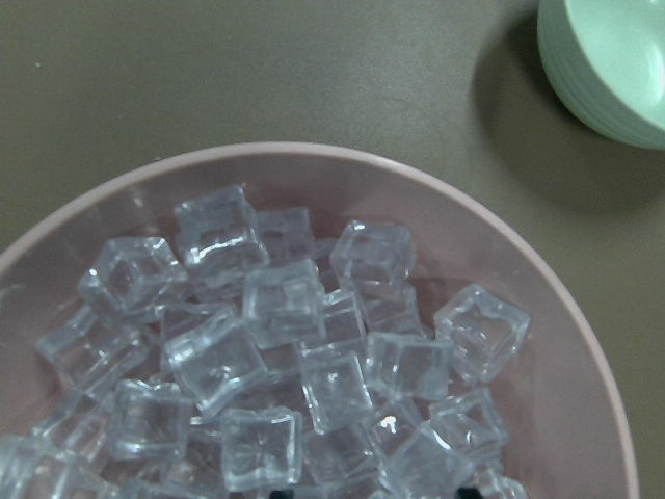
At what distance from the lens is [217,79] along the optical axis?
0.237 m

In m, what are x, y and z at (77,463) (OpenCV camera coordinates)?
(-0.082, 0.069, 0.153)

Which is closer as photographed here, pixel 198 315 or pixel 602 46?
pixel 198 315

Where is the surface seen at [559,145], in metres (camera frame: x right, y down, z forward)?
(0.125, -0.057, 0.266)

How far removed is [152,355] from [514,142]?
0.209 metres

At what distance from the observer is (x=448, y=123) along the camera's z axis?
0.839 feet

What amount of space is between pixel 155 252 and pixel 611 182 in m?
0.244

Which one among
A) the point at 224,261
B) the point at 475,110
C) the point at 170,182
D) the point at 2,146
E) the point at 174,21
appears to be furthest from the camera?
the point at 475,110

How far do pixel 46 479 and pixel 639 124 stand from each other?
0.875 ft

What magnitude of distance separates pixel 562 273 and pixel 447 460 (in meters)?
0.135

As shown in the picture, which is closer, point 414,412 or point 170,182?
point 170,182

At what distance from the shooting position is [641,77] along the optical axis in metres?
0.271

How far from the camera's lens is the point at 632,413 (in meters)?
0.249

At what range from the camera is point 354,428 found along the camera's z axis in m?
0.163

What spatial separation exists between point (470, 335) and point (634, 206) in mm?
165

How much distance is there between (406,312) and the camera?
171mm

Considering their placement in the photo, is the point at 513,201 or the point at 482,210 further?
the point at 513,201

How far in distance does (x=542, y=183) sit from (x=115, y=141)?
219mm

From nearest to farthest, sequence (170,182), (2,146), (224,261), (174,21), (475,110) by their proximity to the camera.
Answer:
(170,182), (224,261), (2,146), (174,21), (475,110)

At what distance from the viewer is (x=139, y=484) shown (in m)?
0.160

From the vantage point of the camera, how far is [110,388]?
0.161 meters

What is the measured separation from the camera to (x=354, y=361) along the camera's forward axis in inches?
6.52

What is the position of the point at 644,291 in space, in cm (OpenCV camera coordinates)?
(17.0, 2.4, 26.2)
